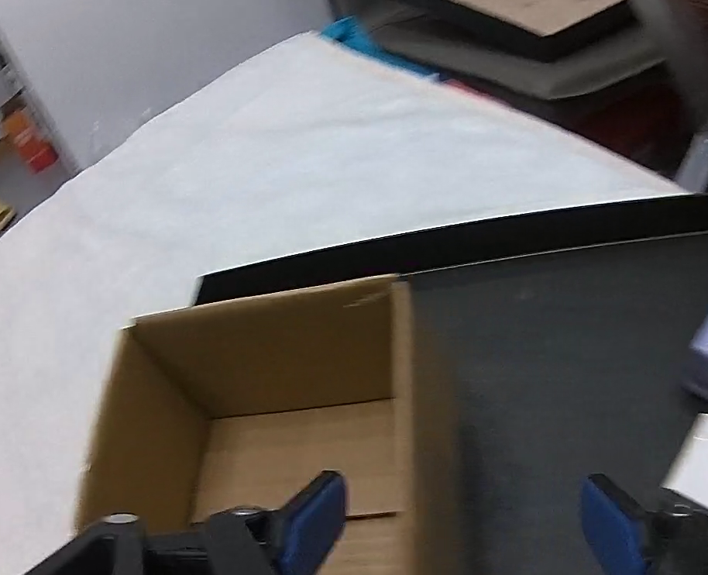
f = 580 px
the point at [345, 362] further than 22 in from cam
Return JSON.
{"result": false}
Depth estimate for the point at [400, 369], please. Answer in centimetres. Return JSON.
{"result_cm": 21.8}
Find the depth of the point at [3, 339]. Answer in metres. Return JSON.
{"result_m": 0.506}
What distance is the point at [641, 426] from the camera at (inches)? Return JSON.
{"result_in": 10.3}
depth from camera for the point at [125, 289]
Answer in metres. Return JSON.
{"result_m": 0.482}
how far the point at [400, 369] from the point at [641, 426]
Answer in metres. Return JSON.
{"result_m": 0.141}
